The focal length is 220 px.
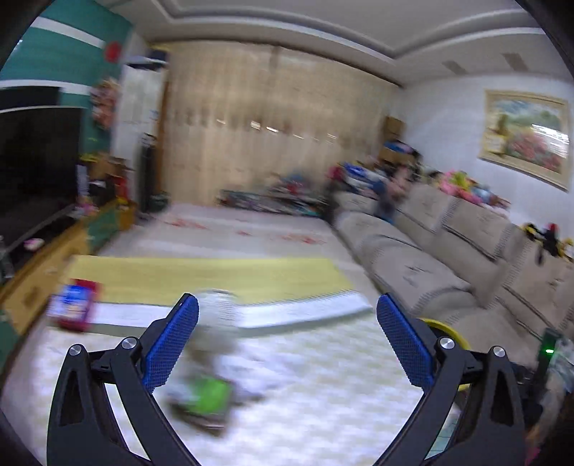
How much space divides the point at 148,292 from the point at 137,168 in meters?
2.35

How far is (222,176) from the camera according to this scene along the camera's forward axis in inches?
109.74

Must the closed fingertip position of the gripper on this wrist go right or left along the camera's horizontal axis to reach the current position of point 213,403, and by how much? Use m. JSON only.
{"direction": "left", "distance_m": 0.074}

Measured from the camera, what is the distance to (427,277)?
1.11 meters

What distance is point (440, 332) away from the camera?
457 mm

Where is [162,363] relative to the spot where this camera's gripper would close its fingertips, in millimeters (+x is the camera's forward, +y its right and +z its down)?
(-66, -46, 13)

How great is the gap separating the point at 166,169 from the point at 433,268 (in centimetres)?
308.9

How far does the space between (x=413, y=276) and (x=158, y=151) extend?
2.98m

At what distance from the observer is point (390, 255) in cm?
142.3

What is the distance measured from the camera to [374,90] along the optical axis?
8.063ft

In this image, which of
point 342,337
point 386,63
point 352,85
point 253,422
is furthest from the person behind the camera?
point 352,85

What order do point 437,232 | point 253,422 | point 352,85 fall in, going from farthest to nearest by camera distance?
1. point 352,85
2. point 437,232
3. point 253,422

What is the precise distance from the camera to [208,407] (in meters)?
0.16

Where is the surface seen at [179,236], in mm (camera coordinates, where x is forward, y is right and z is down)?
(1704, -888, 3)

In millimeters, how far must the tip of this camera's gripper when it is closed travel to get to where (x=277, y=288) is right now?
318

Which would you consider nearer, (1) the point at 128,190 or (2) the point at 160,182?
(1) the point at 128,190

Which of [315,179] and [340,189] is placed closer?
[340,189]

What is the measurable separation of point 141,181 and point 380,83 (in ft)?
11.11

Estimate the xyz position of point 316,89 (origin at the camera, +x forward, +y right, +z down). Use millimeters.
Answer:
(2420, 411, -1937)

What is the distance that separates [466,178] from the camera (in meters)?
1.50

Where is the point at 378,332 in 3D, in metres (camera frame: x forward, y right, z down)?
(0.370, 0.179, 0.185)

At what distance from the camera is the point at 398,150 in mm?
2325

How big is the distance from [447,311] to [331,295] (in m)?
0.92

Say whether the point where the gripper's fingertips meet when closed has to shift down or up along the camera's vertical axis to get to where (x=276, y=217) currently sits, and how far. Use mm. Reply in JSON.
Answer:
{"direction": "up", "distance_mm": 252}

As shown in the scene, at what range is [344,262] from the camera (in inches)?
70.25

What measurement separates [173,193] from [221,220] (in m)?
1.08

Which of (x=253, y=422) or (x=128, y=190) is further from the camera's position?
(x=128, y=190)
